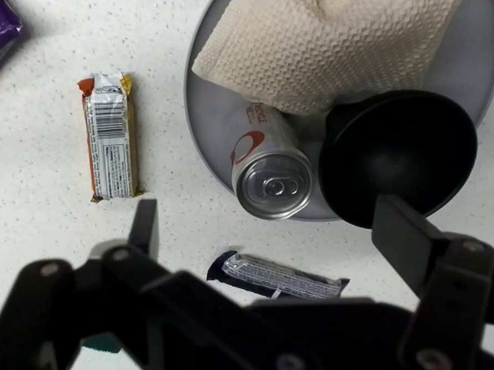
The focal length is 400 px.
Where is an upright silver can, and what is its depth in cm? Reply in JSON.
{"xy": [273, 186], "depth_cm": 28.5}
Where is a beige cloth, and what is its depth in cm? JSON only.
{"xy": [330, 40], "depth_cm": 27.4}
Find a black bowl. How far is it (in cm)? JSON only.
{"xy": [401, 150], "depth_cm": 35.2}
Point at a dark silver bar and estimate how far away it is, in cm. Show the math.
Pixel: (283, 275)
Opposite edges: (212, 263), (339, 296)
Apparent size = √((339 - 212)² + (296 - 263)²) = 131 px
Actual size ≈ 14.8 cm
Distance from the camera = focal length × actual size / apparent size = 400 × 14.8 / 131 = 45.2 cm
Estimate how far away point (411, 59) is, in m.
0.293
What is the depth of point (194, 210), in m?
0.408
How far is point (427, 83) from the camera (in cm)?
35.1
